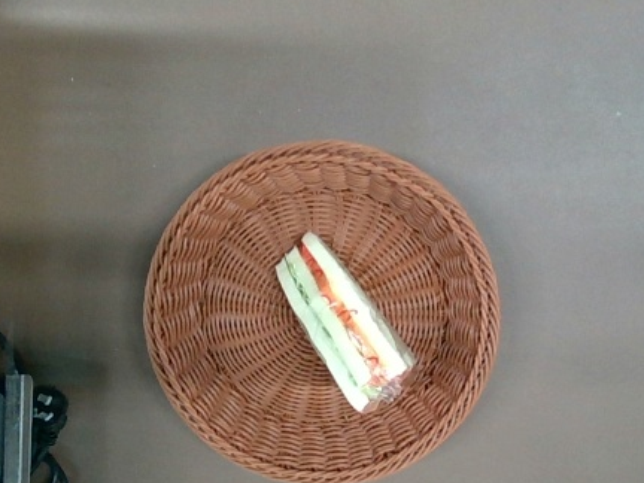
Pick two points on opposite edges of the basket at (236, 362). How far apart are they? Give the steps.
Physical span ≈ 29.2 cm
Edges: (145, 313), (498, 313)
Apparent span = 498 - 145 = 353 px
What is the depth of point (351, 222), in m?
0.504
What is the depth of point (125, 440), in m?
0.565
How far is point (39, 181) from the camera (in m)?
0.507
